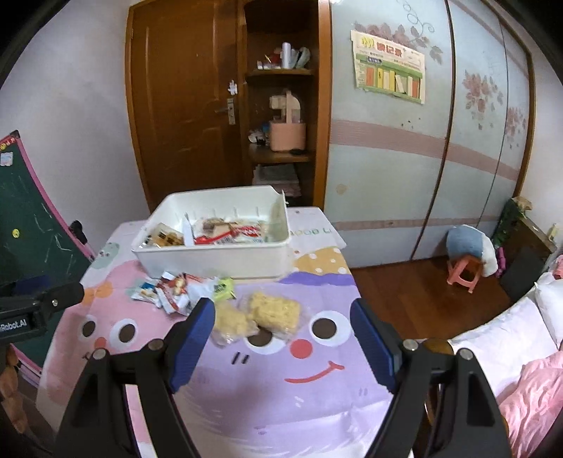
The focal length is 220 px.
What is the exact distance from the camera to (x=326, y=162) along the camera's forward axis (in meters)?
0.904

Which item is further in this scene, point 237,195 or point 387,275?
point 387,275

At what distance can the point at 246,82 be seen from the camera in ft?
3.439

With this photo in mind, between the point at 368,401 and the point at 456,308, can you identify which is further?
the point at 456,308

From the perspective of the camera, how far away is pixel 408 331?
98.6cm

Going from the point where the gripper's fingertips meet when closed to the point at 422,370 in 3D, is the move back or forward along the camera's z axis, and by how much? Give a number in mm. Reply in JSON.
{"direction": "back", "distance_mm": 75}

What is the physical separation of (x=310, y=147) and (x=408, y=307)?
42.35 inches

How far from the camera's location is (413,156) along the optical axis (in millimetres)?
923

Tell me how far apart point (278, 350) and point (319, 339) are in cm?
6.5

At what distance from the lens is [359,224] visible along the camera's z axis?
3.798 ft

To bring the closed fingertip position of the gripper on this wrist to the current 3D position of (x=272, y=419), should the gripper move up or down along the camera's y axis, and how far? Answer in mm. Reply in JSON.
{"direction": "down", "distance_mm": 187}

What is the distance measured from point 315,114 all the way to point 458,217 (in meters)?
1.299

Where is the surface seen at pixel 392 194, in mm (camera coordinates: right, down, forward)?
(607, -265, 1054)

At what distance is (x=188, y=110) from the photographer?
120.3 cm

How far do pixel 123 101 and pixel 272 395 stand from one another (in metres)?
1.834

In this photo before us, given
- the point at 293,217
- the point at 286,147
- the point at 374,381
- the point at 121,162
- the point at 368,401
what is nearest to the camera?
the point at 368,401

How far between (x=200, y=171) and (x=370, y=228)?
49.81 inches

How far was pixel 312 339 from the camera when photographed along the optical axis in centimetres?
30.4

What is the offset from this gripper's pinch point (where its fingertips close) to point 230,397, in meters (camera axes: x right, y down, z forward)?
(-0.070, 0.171, 0.098)

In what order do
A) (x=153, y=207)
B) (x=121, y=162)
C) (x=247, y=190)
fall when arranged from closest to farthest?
(x=247, y=190) → (x=121, y=162) → (x=153, y=207)

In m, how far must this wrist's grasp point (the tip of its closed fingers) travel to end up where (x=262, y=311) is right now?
0.198

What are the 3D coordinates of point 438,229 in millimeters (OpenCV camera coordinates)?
(1125, -99, 1249)

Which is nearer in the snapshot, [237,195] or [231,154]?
[237,195]

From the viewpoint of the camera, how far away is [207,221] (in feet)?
1.698

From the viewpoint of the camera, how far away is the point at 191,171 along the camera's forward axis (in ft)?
4.854

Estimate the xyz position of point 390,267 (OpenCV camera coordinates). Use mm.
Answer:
(771, 177, 1385)

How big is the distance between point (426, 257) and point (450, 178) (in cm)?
66.5
